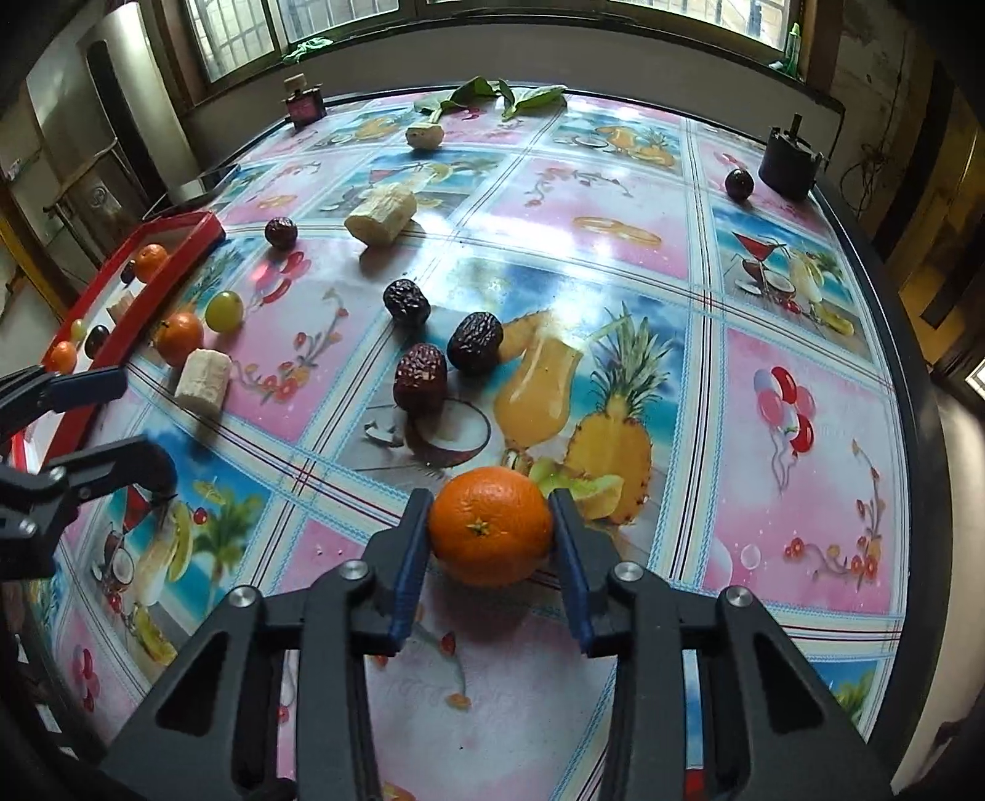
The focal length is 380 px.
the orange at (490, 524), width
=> Edge to edge, the orange at (490, 524) spans 3.4 centimeters.
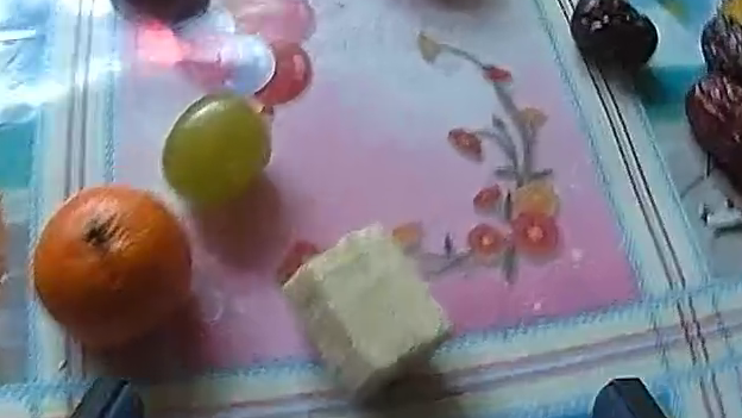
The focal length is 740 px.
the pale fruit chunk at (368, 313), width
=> Edge to edge, the pale fruit chunk at (368, 313) spans 2.4 centimeters.
